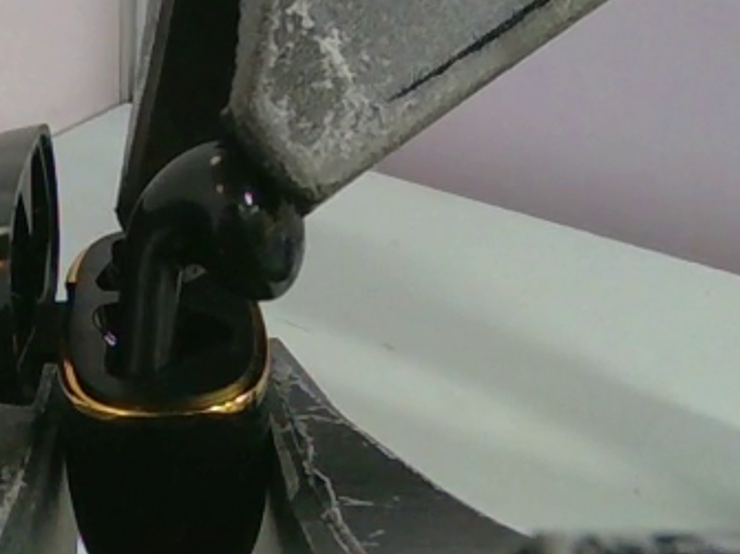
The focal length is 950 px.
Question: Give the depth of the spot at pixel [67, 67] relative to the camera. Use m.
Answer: Close to 0.833 metres.

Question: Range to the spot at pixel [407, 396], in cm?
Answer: That's 56.6 centimetres.

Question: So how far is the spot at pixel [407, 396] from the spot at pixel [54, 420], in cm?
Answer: Estimated: 47.6 centimetres.

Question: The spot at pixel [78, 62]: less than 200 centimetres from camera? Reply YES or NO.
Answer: YES

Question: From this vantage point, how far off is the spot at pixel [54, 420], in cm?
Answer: It's 9.5 centimetres away.

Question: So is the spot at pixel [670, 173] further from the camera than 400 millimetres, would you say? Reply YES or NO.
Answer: YES

